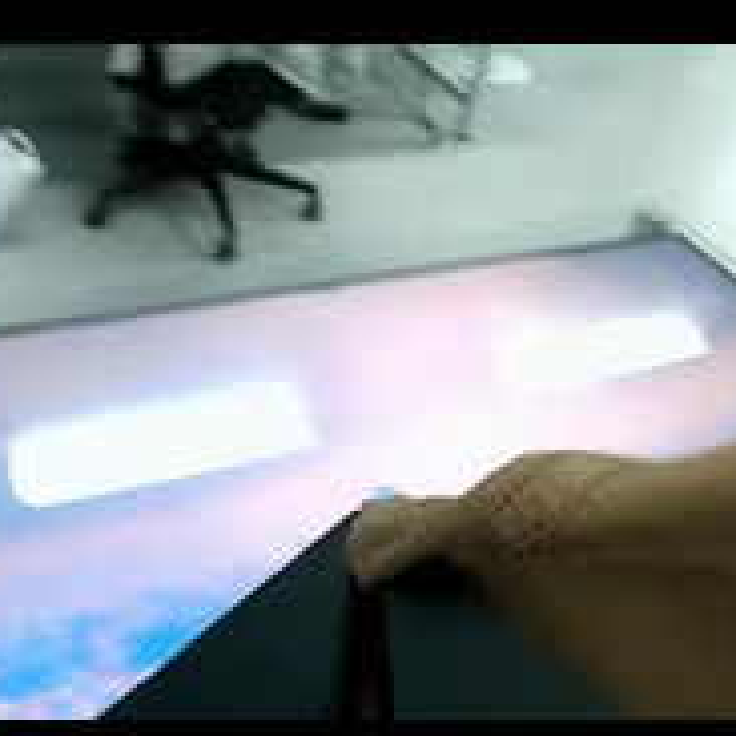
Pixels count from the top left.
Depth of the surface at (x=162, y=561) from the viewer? Approximately 83.5 centimeters.
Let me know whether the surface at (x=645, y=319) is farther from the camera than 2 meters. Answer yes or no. No.
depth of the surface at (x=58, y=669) Approximately 73.9 centimeters.
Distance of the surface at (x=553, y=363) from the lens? Approximately 116.5 centimeters.
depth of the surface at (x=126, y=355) Approximately 104.5 centimeters.
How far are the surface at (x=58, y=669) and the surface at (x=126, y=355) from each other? Approximately 39.4 centimeters.
